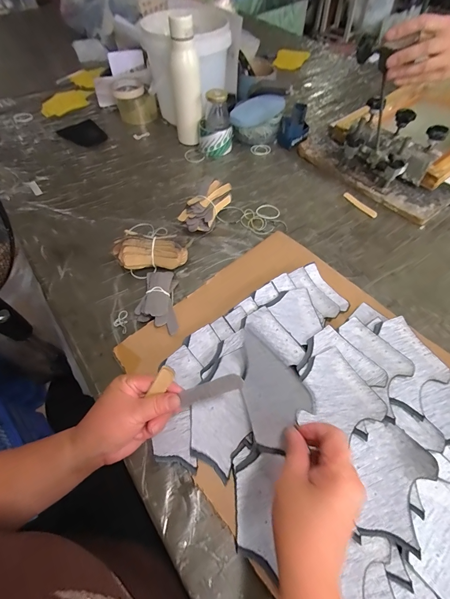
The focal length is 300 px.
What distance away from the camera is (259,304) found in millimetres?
458

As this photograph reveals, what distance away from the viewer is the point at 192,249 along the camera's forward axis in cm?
55.1

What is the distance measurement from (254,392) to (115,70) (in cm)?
101.3

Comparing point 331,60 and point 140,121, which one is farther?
point 331,60

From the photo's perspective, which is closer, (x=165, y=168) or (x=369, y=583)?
(x=369, y=583)

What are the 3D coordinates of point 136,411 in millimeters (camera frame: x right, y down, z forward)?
(-95, 121, 319)

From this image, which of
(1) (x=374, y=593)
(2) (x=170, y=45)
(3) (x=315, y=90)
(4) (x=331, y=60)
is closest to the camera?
(1) (x=374, y=593)

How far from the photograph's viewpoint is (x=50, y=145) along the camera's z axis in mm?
750

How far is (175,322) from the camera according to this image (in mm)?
450

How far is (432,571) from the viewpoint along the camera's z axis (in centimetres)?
28.2

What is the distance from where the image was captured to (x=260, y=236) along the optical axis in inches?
22.60

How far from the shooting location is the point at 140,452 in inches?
14.04

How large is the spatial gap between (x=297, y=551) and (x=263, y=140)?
0.793m

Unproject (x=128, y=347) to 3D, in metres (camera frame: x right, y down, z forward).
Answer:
(-0.139, 0.069, 0.426)

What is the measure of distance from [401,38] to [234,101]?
45.4cm

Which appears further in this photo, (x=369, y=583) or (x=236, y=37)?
(x=236, y=37)

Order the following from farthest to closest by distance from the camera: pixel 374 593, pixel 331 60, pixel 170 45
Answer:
pixel 331 60
pixel 170 45
pixel 374 593

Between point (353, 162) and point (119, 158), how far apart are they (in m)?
0.552

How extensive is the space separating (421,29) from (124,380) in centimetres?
60.4

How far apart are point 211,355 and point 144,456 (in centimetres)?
14.9

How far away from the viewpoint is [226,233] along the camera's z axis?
22.88 inches

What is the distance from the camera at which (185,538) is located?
312 mm

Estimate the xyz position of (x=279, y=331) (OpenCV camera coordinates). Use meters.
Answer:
(0.079, 0.047, 0.433)
